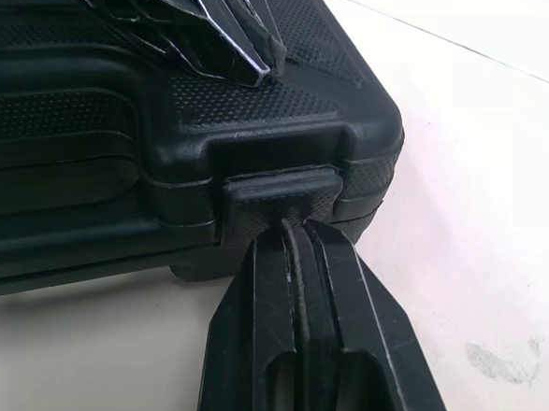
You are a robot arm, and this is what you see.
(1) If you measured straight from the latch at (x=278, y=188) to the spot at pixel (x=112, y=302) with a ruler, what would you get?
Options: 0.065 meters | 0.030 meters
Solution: 0.065 meters
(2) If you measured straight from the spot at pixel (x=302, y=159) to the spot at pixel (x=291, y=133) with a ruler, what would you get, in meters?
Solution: 0.008 meters
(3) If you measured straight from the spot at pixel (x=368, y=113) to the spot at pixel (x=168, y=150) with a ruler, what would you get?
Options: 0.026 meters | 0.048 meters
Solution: 0.048 meters
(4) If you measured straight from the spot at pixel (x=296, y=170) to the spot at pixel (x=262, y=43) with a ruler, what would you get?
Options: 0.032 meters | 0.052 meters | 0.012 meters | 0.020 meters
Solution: 0.032 meters
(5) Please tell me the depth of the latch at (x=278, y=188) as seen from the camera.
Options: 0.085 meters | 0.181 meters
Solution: 0.085 meters
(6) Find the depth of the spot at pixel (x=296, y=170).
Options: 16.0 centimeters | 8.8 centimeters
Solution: 8.8 centimeters
